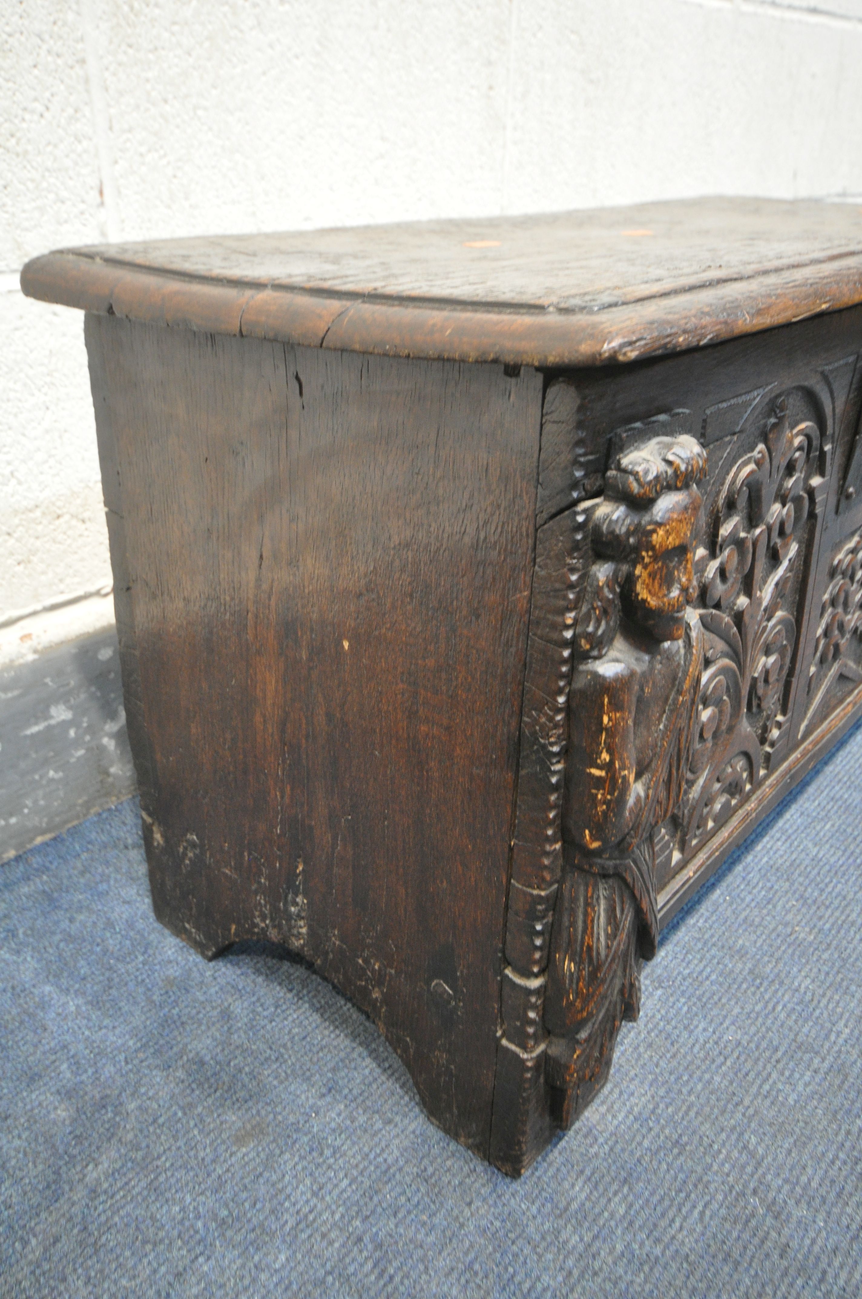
### Determine the length of the carved male figure.
Options: 9 in | 6 in | 15 in
15 in

### Actual length of the carved figure's head, please.
Options: 2 in | 5 in
5 in

### Figure out whether the carved front panel seen at <753, 604> or the carved figure's arm is nearer the camera.
Options: the carved figure's arm | the carved front panel
the carved figure's arm

### The carved figure's arm, length end to end?
Options: 7 in | 4 in
4 in

### What is the longest measurement of the carved front panel seen at <753, 604>?
Options: 25 in | 14 in
14 in

